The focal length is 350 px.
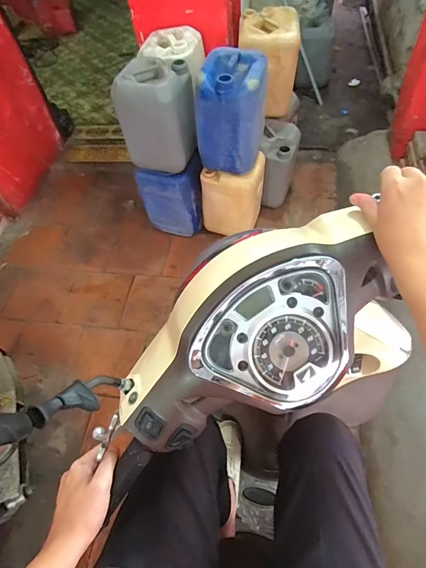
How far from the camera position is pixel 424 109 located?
1705 millimetres

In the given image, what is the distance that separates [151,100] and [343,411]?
1217mm

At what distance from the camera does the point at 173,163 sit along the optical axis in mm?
1510

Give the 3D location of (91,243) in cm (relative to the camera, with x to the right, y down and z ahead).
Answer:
(-62.5, -20.9, 181.7)

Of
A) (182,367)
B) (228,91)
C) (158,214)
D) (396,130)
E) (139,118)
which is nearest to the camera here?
(182,367)

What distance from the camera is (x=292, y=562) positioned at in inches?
16.73

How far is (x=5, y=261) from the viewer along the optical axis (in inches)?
74.77

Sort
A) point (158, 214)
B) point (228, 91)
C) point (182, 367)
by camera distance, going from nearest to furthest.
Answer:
point (182, 367) < point (228, 91) < point (158, 214)

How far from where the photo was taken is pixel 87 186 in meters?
2.035

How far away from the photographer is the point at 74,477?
434mm

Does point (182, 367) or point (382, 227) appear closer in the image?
point (382, 227)

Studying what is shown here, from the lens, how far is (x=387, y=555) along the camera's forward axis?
1.060 metres

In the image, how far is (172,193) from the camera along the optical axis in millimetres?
1646

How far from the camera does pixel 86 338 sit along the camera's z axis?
1.636 m

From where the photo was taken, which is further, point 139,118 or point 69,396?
point 139,118

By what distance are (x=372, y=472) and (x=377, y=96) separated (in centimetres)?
229.9

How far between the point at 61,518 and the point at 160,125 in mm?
1312

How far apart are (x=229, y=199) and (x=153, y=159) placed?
383 millimetres

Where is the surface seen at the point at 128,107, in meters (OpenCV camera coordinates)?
(-0.324, -0.674, 1.346)

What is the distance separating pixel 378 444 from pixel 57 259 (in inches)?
63.27

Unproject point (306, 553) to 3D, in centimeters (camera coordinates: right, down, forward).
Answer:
(11.2, 32.3, 42.4)

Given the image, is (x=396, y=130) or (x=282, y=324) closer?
(x=282, y=324)

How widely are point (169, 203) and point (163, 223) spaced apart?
0.449ft
